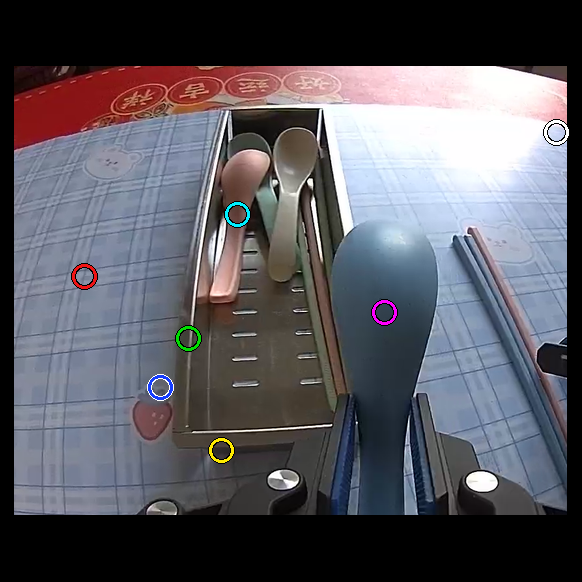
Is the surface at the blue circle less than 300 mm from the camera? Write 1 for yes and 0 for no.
1
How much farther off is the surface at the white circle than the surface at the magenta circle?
~307 mm.
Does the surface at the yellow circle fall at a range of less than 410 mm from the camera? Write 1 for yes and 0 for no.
1
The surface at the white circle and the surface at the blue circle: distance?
~547 mm.
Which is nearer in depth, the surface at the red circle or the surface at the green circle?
The surface at the green circle.
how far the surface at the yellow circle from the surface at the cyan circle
~159 mm.
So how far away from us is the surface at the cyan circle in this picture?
~280 mm.
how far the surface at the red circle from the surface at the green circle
~132 mm.
